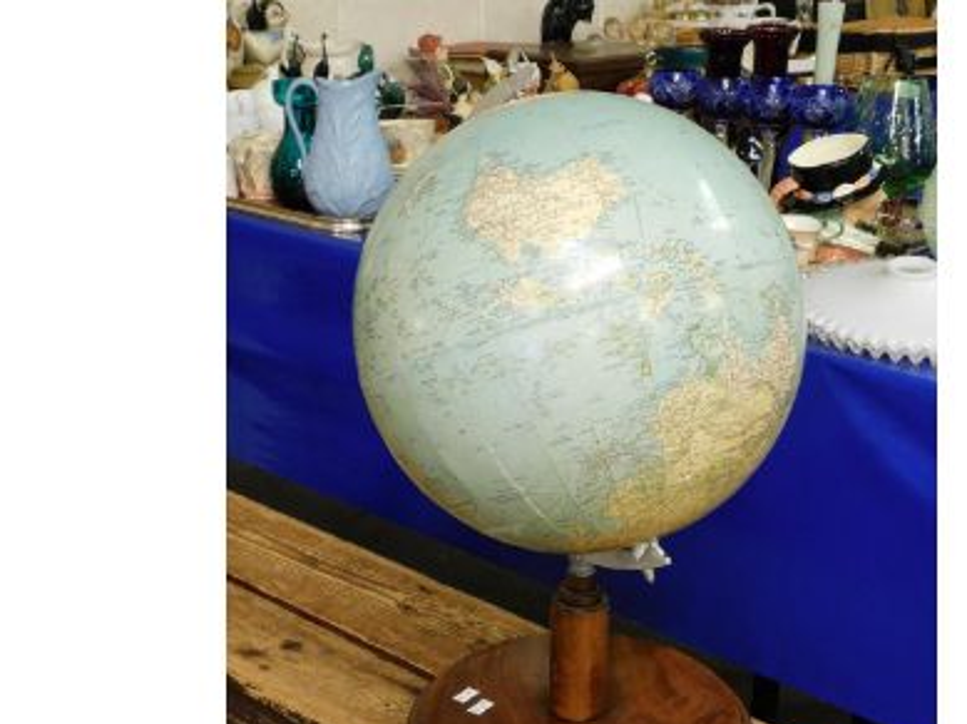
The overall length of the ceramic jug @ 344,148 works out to 0.17 m.
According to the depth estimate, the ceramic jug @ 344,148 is 2.62 m from the camera.
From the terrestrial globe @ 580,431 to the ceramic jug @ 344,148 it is 1.02 m.
